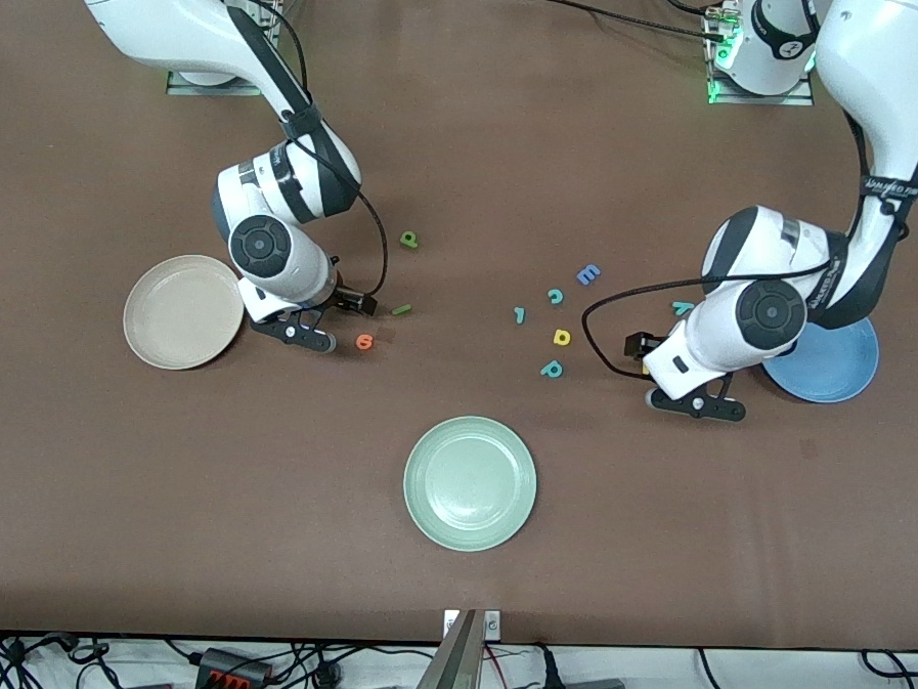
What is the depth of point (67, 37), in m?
1.300
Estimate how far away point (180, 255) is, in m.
1.147
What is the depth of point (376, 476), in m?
1.034
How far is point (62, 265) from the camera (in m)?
1.148
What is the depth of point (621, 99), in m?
1.258
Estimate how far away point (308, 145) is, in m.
0.792
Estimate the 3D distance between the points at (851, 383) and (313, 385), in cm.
86.9
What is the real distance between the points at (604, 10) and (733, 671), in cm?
117.7
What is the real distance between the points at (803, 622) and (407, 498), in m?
0.604
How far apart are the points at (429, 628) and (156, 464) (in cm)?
49.0
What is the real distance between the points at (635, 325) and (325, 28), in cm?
83.4
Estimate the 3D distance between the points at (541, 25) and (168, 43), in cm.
81.3
